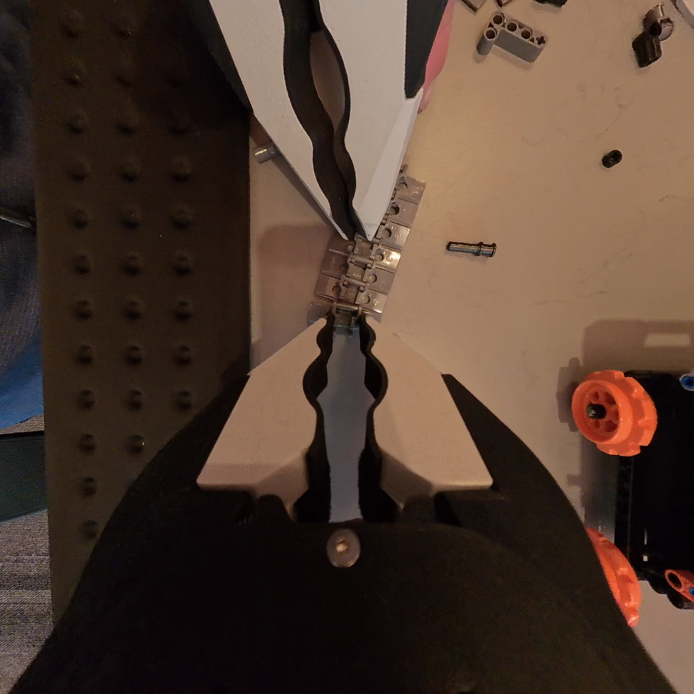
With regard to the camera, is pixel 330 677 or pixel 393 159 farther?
pixel 393 159

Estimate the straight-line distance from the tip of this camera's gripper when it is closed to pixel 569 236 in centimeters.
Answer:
13.0

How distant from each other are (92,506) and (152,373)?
7.2 cm

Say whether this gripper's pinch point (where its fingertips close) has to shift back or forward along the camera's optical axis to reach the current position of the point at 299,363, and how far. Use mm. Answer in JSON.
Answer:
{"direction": "back", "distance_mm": 54}

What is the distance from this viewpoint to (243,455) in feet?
0.23

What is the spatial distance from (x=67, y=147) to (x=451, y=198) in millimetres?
189

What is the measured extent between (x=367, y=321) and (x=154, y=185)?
0.12 metres

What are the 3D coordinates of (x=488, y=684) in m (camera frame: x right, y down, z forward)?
(0.018, 0.043, 0.037)

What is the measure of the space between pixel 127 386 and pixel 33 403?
0.719 ft

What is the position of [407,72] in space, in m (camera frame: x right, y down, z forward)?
(0.018, -0.080, 0.084)

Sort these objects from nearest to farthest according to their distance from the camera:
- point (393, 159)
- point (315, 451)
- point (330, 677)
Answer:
1. point (330, 677)
2. point (315, 451)
3. point (393, 159)

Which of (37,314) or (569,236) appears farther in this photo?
(37,314)

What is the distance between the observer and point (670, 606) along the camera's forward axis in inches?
6.57

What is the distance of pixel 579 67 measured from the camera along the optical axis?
0.16 meters

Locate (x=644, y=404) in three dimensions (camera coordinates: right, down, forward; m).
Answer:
(0.126, 0.024, 0.124)

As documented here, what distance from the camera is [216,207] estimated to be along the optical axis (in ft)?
0.46

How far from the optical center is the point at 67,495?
14.2 cm

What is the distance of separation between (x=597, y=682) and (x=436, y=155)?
190mm

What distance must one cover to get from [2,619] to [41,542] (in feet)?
0.96

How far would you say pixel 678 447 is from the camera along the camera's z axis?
13.2 cm

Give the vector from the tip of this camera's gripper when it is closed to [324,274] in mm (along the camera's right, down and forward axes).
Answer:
(-13, -24, 5)

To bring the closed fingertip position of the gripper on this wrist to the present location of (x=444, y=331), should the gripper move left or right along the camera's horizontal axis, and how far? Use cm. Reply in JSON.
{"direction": "right", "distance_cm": 5.3}

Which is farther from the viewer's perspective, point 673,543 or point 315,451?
point 673,543

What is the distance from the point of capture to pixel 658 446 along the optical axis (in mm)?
136

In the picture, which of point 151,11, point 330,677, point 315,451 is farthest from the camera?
point 151,11

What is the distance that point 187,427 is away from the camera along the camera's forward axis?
7.5 centimetres

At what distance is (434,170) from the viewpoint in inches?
6.21
